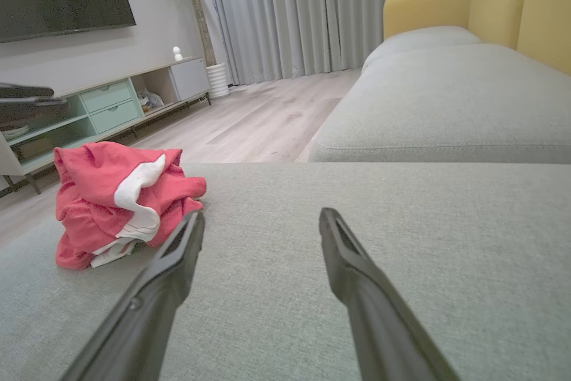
> Roughly how long would you say the garment is in mm? Format: JSON
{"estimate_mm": 161}
> What would you say the width of the garment is in mm? Format: JSON
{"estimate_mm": 114}
> Which is more close to camera, the yellow backrest or the garment? Format: JSON
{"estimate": "garment"}
> please estimate depth for the low TV cabinet
Report lengths in mm. Format: JSON
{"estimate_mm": 2087}
